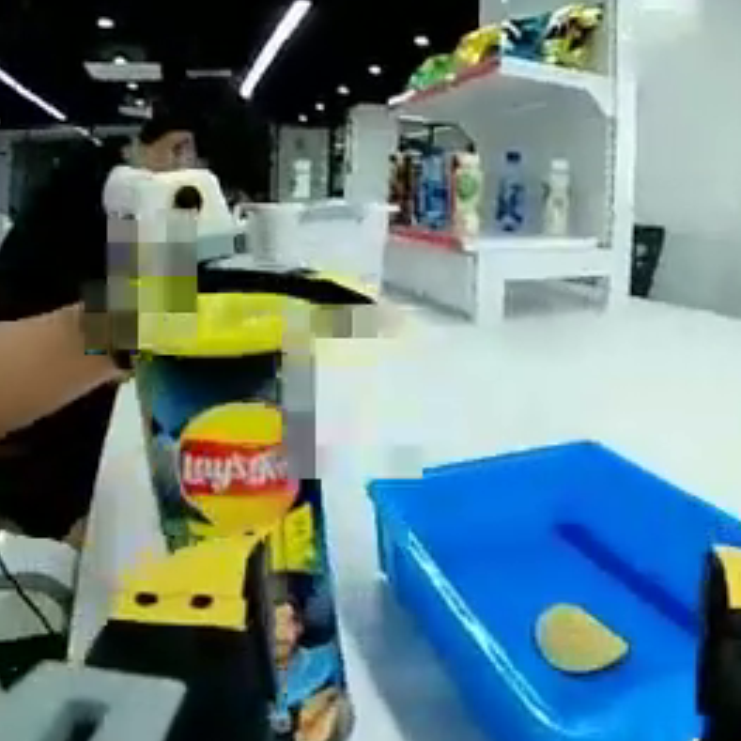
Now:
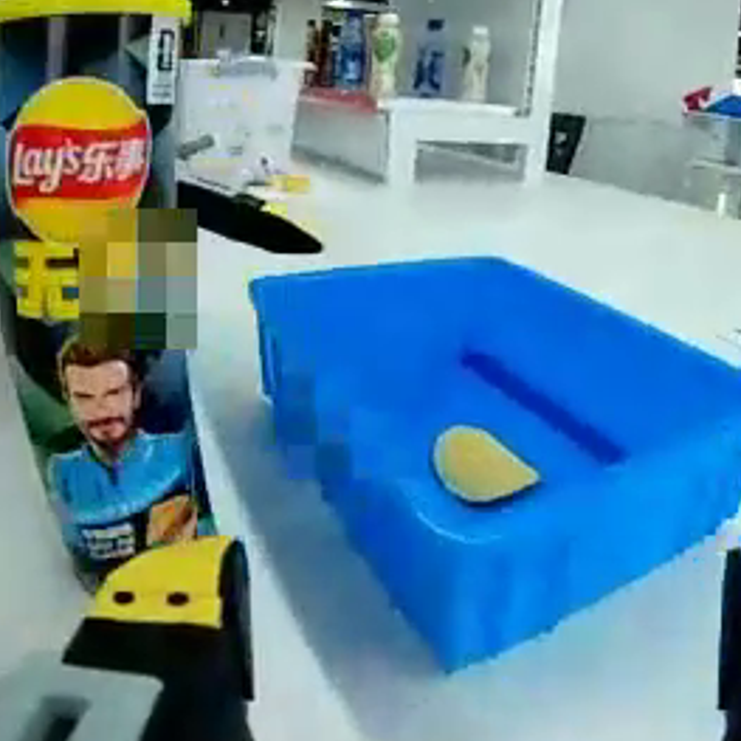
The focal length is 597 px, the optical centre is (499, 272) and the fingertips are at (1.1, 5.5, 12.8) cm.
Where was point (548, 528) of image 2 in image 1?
[638, 693]
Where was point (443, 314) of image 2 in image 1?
[542, 496]
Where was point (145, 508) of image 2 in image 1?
[299, 700]
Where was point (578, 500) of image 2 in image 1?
[665, 666]
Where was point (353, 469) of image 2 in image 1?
[467, 645]
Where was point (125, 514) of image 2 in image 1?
[286, 708]
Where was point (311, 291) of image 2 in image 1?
[423, 491]
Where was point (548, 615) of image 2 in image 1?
out of view
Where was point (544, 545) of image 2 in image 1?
[636, 709]
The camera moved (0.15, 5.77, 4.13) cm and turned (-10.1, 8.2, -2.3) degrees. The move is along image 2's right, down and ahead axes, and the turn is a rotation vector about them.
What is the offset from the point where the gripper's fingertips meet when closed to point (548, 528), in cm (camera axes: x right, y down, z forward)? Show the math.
In image 1: (638, 693)
Lens distortion: too large to triangulate
Depth by eye ≈ 15.2 cm
Right of the camera ≈ 1.3 cm
Down from the camera ≈ 7.0 cm
Offset = (right, down, depth) - fingertips = (1.3, 7.0, 15.2) - (1.1, 5.5, 12.8) = (0.2, 1.5, 2.4) cm
Is that point where the fingertips would close? no
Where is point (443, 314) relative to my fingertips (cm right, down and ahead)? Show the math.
In image 1: (542, 496)
Lens distortion: too large to triangulate
Depth by eye ≈ 38.0 cm
Right of the camera = (x - centre x) × depth / focal length = (443 - 499) × 38.0 / 597 = -3.6 cm
Down from the camera = (y - centre y) × depth / focal length = (314 - 272) × 38.0 / 597 = 2.7 cm
Offset = (right, down, depth) - fingertips = (-3.6, 2.7, 38.0) - (1.1, 5.5, 12.8) = (-4.7, -2.8, 25.2) cm
Is that point where the fingertips would close? no
